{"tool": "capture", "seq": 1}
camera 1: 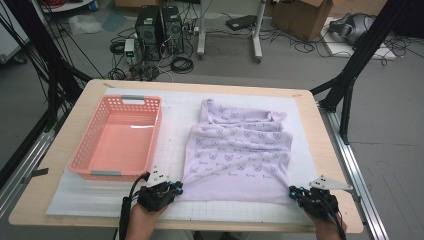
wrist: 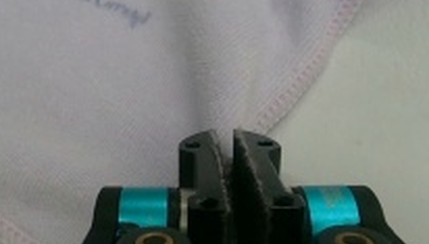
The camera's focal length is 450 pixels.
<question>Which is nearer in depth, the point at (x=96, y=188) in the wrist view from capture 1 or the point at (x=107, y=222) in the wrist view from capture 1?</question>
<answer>The point at (x=107, y=222) in the wrist view from capture 1</answer>
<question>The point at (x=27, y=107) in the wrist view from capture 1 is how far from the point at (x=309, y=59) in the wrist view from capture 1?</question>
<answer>Approximately 0.088m</answer>
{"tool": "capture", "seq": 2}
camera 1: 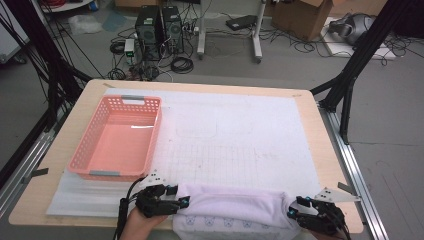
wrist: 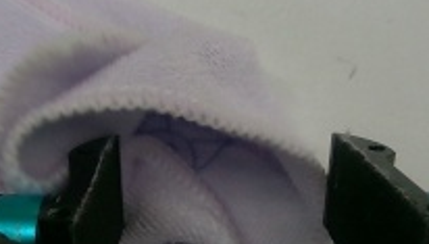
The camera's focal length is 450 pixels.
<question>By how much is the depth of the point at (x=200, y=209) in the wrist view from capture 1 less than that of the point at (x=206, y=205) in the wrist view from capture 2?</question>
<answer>0.022m</answer>
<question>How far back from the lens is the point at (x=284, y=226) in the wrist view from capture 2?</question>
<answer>Approximately 0.097m</answer>
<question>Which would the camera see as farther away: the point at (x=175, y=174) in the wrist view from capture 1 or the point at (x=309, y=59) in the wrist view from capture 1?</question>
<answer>The point at (x=309, y=59) in the wrist view from capture 1</answer>
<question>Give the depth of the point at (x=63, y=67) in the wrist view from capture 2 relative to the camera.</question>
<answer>Approximately 0.128m</answer>
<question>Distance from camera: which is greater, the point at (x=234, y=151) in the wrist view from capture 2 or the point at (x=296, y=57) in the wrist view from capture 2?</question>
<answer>The point at (x=296, y=57) in the wrist view from capture 2</answer>
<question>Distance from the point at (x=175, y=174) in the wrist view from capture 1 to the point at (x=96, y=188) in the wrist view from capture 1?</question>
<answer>Approximately 0.020m</answer>
